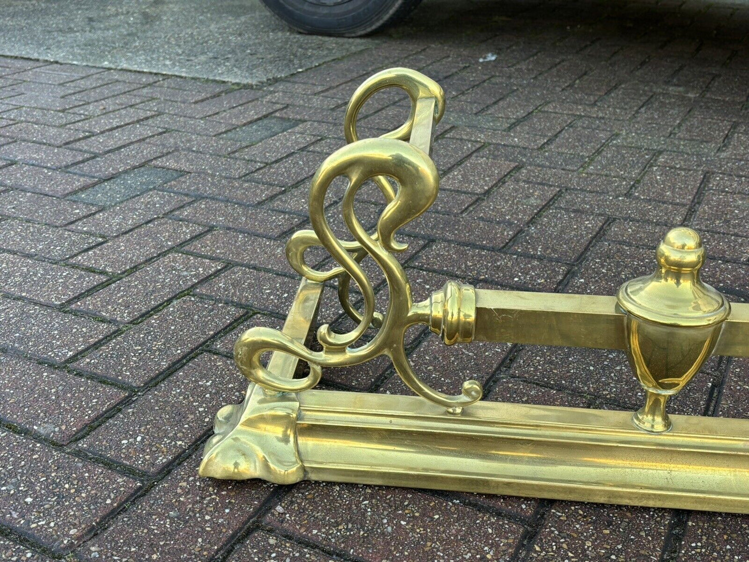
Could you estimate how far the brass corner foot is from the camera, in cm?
85.3

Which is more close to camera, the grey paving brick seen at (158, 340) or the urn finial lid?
urn finial lid

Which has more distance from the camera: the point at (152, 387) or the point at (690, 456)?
point at (152, 387)

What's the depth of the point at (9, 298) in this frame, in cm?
110.3

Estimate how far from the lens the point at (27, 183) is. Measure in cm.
139.5

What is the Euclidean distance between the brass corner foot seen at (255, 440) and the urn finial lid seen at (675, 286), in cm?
31.8

